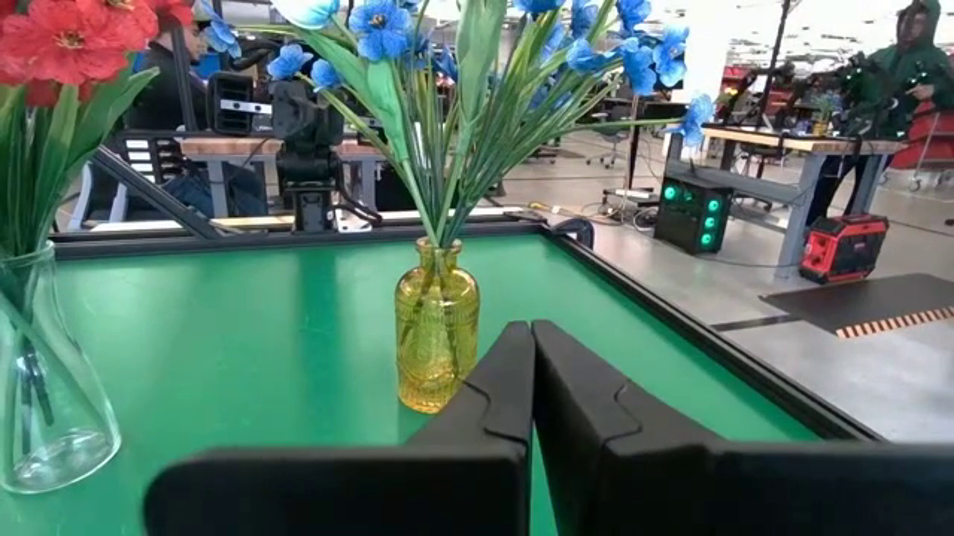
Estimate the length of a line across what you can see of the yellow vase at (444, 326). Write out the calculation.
Actual span ~ 5.9 cm
Endpoints: (397, 326), (477, 326)
Span in the image = 477 - 397 = 80 px
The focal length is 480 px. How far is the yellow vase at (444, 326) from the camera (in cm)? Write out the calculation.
Depth = focal length * actual span / span in the image = 480 * 5.9 / 80 = 35.4 cm
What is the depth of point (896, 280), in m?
3.035
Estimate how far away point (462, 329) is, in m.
0.352
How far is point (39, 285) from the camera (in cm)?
27.7
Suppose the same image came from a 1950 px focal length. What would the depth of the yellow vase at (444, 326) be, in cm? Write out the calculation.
Depth = focal length * actual span / span in the image = 1950 * 5.9 / 80 = 143.8 cm
